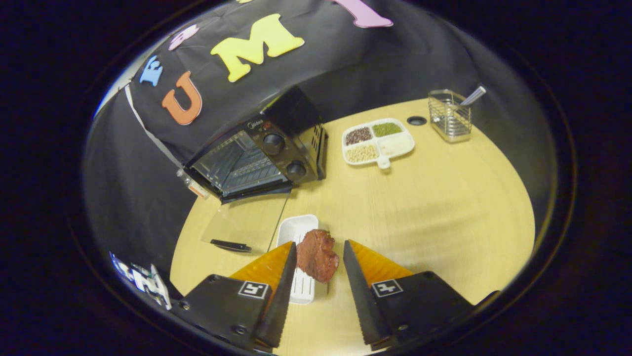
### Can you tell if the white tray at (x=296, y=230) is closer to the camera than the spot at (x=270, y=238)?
Yes.

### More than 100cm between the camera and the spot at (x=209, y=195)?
No.

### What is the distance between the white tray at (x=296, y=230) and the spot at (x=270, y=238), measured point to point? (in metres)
0.085m.

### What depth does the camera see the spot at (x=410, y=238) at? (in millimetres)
181mm.

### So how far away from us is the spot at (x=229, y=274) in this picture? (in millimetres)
261mm.

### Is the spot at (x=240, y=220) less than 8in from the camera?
No.

